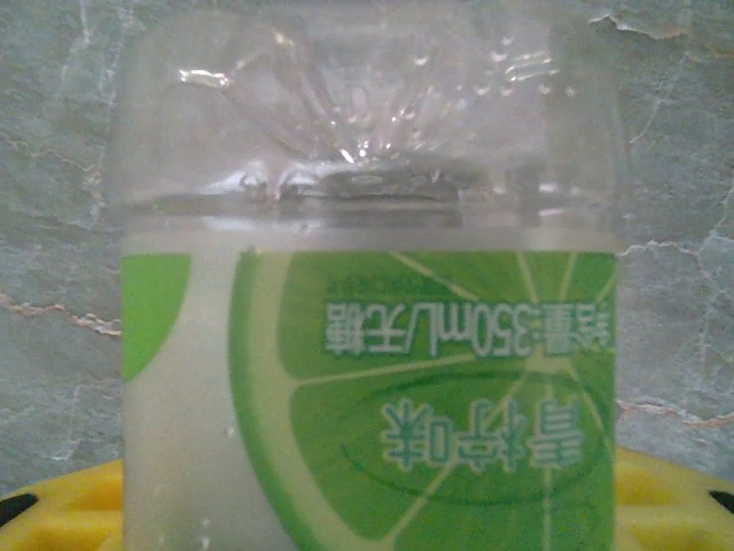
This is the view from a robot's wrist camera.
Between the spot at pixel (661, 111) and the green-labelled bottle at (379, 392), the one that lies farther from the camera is the spot at pixel (661, 111).
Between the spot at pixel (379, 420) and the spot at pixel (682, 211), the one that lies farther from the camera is the spot at pixel (682, 211).
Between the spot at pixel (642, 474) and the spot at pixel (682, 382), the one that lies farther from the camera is the spot at pixel (682, 382).
